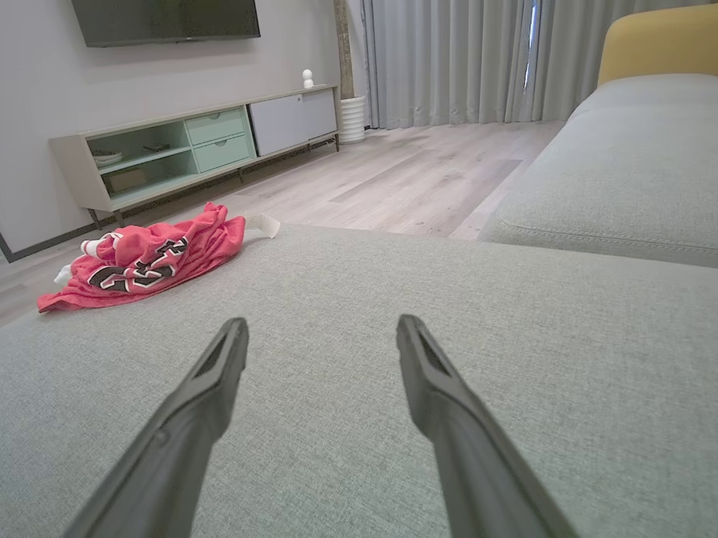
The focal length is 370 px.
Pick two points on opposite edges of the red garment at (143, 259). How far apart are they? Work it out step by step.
Physical size ~ 21.4 cm
Edges: (68, 281), (244, 231)
Apparent size = sqrt((244 - 68)**2 + (281 - 231)**2) = 183 px
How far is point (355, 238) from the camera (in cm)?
46.5
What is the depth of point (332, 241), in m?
0.461
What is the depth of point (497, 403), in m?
0.203
